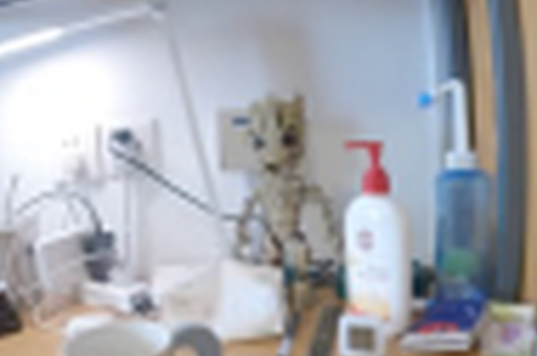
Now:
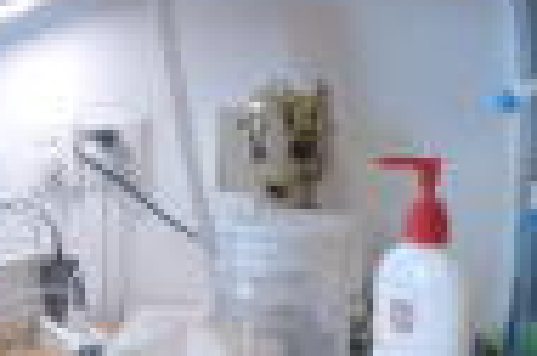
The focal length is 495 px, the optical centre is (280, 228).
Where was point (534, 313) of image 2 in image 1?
[455, 243]
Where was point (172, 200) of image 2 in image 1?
[186, 180]
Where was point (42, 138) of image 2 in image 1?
[65, 140]
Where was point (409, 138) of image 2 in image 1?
[357, 125]
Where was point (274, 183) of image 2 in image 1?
[271, 162]
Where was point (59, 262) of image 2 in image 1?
[99, 235]
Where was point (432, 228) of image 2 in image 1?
[379, 185]
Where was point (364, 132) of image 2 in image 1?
[324, 122]
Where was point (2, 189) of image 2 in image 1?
[35, 183]
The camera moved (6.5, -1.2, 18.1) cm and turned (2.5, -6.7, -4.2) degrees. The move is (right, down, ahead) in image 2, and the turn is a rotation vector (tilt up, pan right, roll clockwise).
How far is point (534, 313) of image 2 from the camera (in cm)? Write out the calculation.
Match in image 1: (455, 243)
Lens distortion: too large to triangulate
Depth by eye ≈ 32.2 cm
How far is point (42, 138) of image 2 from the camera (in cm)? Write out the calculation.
Match in image 1: (65, 140)
Lens distortion: too large to triangulate
Depth by eye ≈ 57.2 cm
